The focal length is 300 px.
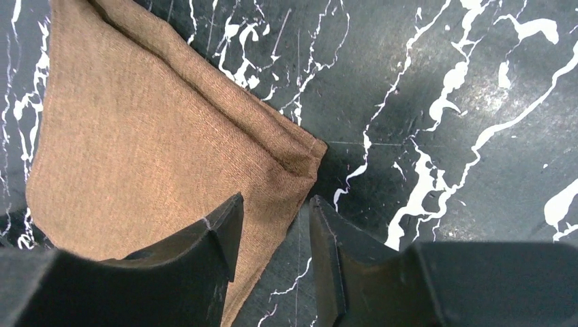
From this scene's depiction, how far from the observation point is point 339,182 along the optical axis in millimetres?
174

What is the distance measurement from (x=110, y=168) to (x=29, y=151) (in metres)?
0.12

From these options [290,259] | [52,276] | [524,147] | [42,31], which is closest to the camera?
[52,276]

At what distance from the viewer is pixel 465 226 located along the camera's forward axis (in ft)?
0.50

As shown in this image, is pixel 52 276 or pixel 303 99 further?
pixel 303 99

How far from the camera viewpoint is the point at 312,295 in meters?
0.20

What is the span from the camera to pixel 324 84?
165 mm

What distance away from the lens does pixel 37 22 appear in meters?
0.25

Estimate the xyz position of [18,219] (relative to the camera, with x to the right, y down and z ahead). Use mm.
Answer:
(-314, 61, 339)

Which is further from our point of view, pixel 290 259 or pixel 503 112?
pixel 290 259

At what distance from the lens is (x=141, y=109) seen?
0.686 feet

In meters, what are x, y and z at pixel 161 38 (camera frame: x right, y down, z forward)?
(-0.082, -0.082, 0.188)

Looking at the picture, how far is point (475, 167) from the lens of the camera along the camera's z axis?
0.14 metres

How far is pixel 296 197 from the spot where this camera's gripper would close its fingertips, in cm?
3.3

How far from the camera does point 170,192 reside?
219 millimetres

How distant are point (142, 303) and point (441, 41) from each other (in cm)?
15.5

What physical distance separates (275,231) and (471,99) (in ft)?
0.44

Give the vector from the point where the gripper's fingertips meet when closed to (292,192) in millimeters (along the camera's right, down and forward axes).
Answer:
(9, -2, 29)

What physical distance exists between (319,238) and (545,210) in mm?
117

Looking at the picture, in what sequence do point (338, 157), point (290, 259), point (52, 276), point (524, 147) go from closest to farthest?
point (52, 276)
point (524, 147)
point (338, 157)
point (290, 259)

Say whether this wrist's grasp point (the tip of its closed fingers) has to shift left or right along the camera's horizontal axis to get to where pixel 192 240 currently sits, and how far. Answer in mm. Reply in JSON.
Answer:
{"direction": "left", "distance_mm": 21}

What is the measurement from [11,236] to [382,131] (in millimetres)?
449

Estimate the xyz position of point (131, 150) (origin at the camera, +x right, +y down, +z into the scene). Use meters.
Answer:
(-0.122, -0.013, 0.228)

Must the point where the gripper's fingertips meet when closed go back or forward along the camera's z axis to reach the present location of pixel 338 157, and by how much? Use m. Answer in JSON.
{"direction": "forward", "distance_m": 0.022}

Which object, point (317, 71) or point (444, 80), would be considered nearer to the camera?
point (444, 80)

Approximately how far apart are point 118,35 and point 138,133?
0.222ft

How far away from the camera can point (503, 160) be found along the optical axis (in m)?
0.14
